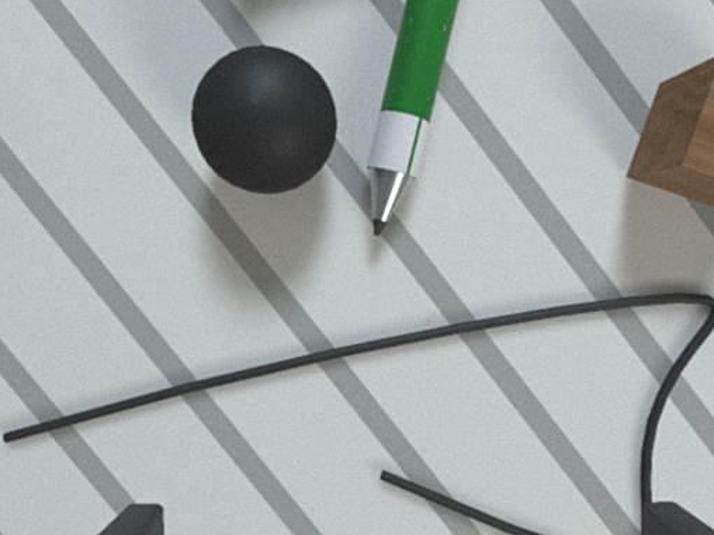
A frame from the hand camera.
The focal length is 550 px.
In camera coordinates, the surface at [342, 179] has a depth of 17.5 centimeters.
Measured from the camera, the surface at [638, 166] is 16.8 centimeters away.
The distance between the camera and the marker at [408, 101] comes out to 15.8 centimeters.
